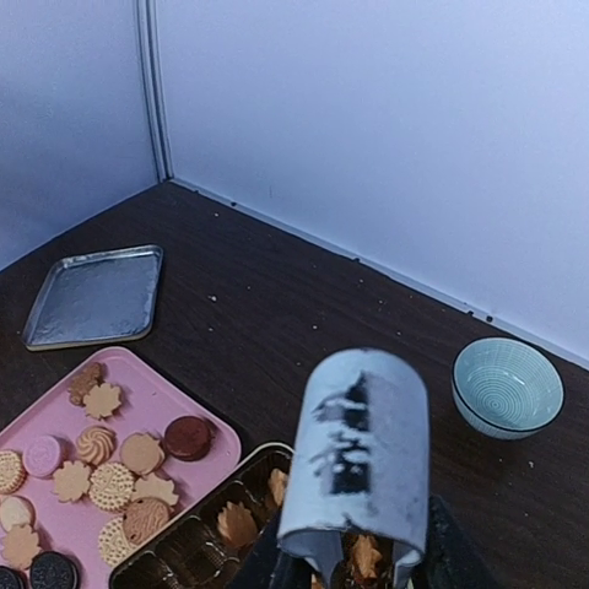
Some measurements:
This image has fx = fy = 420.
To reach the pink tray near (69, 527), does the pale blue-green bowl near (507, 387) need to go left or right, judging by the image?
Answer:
Left
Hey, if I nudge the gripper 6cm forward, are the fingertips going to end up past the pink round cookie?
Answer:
Nope
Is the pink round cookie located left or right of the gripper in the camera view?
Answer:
Left
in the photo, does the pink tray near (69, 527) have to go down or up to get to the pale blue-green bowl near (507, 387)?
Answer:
Up
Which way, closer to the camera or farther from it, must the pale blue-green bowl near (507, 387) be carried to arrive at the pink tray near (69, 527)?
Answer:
Closer
